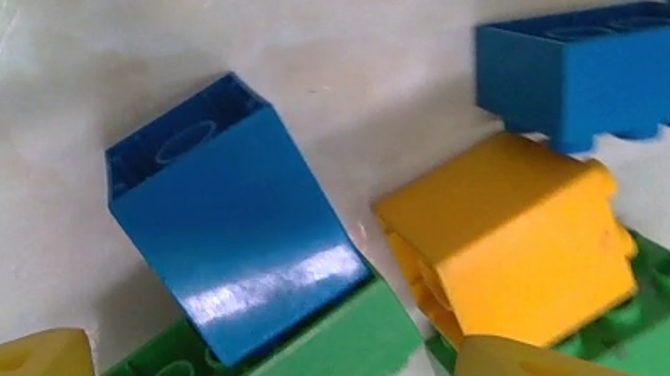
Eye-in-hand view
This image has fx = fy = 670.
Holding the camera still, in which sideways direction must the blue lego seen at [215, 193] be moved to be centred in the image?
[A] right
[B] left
A
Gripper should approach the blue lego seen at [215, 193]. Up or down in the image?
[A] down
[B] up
B
